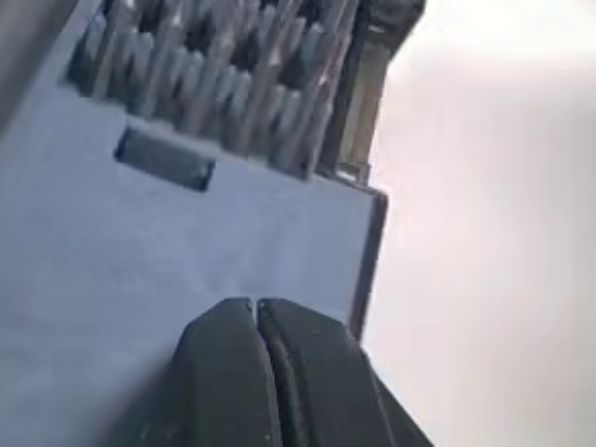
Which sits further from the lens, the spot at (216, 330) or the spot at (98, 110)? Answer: The spot at (98, 110)
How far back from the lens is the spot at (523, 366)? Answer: 13.2 cm
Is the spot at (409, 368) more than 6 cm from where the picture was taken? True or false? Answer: True
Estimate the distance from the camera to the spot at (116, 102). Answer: 11.8 cm
